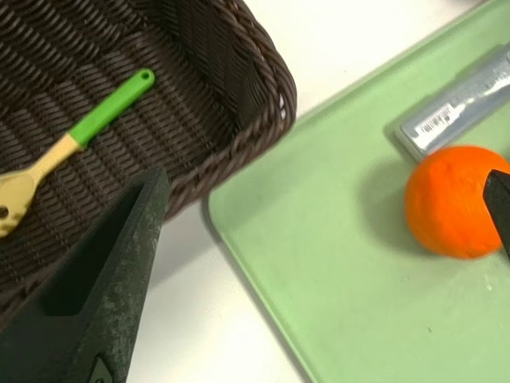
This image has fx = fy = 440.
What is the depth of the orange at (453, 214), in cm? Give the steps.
True size ≈ 6.9 cm
Edges: (445, 254), (467, 146)
Apparent size = √((467 − 445)² + (254 − 146)²) = 110 px
Distance from the camera = focal length × true size / apparent size = 440 × 6.9 / 110 = 27.6 cm
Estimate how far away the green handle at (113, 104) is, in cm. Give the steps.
True size ≈ 7.9 cm
Edges: (75, 141), (150, 70)
Apparent size = √((150 − 75)² + (141 − 70)²) = 103 px
Distance from the camera = focal length × true size / apparent size = 440 × 7.9 / 103 = 33.7 cm
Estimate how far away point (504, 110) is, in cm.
34.4
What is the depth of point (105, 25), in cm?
33.7
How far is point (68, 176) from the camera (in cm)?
33.3
